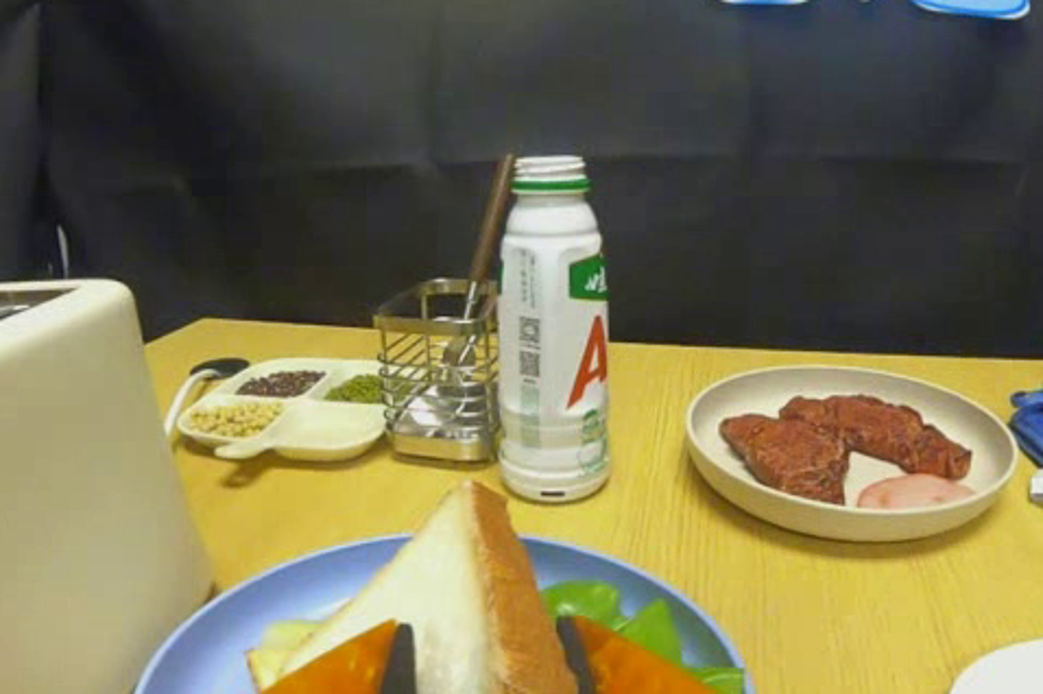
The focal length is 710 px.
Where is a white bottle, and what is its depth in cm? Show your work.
Pixel: (553, 256)
Endpoints: (498, 328), (605, 328)
Size in pixels = 605 - 498 = 107 px
Actual size ≈ 5.5 cm
Distance from the camera = focal length · actual size / size in pixels = 710 · 5.5 / 107 = 36.5 cm
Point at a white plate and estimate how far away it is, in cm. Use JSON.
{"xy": [766, 387], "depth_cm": 47.2}
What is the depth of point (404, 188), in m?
0.693
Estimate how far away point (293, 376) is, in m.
0.543
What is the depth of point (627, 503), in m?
0.377
